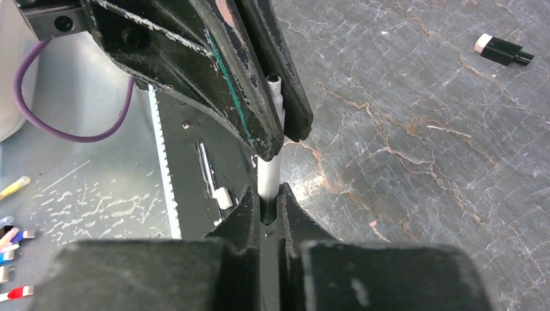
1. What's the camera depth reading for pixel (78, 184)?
0.392 metres.
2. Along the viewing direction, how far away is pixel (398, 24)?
0.276 metres.
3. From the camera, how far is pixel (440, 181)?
0.226 metres.
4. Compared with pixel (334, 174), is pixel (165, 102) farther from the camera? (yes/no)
Yes.
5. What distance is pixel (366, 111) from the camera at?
0.265 metres.
